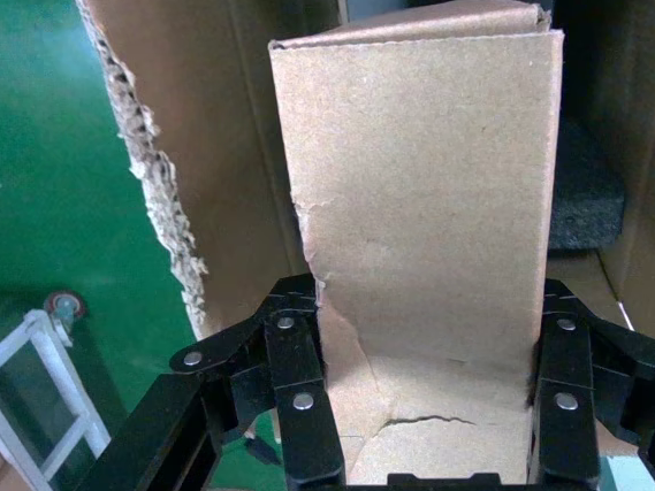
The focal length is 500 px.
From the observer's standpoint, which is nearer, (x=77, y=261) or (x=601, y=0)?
(x=601, y=0)

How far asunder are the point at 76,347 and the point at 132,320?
28.5 centimetres

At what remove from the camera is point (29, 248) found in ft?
4.784

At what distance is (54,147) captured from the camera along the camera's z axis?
48.77 inches

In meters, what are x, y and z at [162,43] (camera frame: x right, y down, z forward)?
(-0.079, -0.098, 0.251)

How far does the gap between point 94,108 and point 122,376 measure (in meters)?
0.960

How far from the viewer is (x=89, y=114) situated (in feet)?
3.828

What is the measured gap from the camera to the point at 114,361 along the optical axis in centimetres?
170.1

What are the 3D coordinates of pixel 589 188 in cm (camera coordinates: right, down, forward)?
(21.2, -4.7, 38.5)

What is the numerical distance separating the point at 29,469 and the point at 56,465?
6.93 inches

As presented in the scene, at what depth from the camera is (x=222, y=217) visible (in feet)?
0.995

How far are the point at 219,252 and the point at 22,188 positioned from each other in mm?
1260

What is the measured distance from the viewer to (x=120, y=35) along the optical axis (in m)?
0.218

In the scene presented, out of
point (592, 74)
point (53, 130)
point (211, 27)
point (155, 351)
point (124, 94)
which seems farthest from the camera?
point (155, 351)

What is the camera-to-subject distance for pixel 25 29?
3.538 ft

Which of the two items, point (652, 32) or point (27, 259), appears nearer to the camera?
point (652, 32)

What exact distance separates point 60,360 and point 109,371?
31.6cm

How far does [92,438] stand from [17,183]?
2.711ft

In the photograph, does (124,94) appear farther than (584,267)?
No

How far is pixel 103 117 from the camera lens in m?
1.166

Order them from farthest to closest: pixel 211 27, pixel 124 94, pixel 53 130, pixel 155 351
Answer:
pixel 155 351
pixel 53 130
pixel 211 27
pixel 124 94

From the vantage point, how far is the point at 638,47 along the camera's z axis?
34.4 centimetres

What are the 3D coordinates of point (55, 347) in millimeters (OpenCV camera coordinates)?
(-731, 279, 1425)
